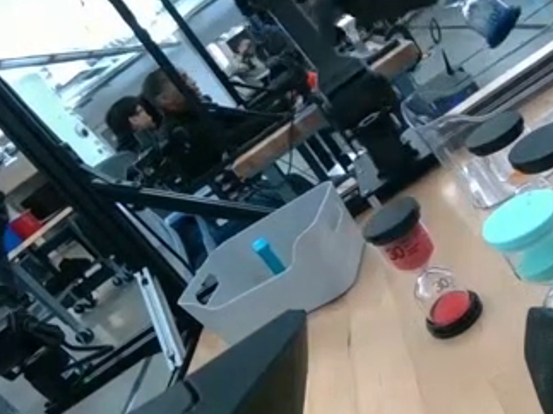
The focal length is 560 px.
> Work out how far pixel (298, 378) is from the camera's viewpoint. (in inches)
3.8 inches or so.
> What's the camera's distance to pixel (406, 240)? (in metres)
0.373 metres from the camera.
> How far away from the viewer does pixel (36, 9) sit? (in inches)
The camera is 149.8 inches from pixel (36, 9).
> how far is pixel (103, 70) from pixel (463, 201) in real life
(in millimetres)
Looks like 3620 millimetres.
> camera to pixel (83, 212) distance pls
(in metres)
Roughly 0.732 metres.
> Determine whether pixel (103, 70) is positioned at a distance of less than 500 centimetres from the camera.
Yes
